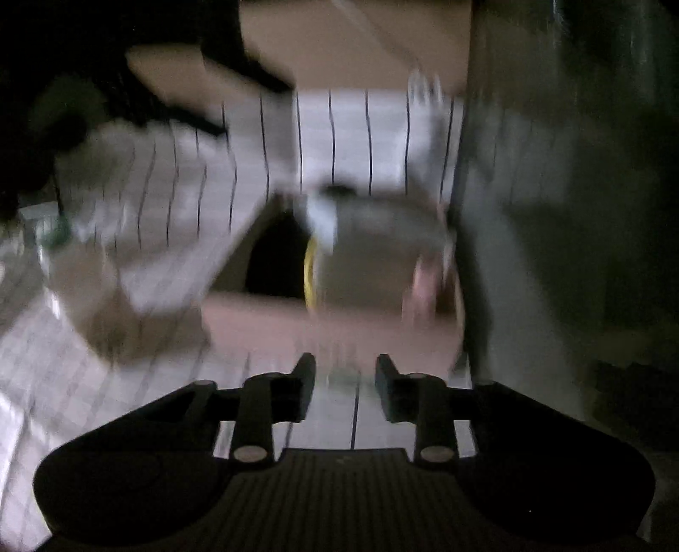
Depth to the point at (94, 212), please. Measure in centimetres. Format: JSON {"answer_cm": 37.0}
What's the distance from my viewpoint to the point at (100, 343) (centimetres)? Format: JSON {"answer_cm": 22.6}
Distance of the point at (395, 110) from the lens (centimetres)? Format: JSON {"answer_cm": 29.6}
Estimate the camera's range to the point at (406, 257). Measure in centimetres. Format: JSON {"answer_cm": 29.1}
